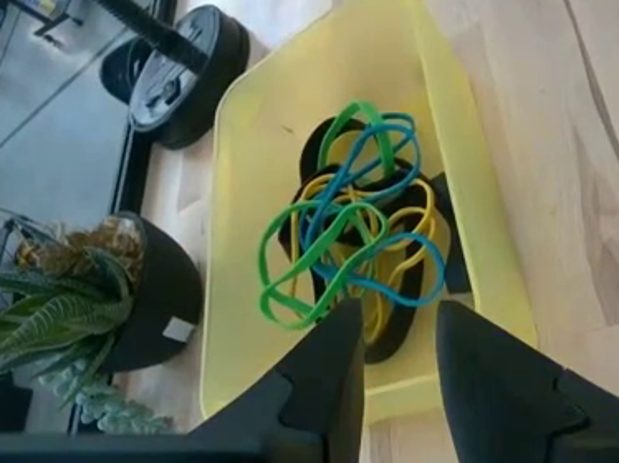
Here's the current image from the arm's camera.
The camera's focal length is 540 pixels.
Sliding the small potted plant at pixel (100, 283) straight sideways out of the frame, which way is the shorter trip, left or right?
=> Left
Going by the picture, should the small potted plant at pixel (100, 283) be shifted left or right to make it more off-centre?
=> Left
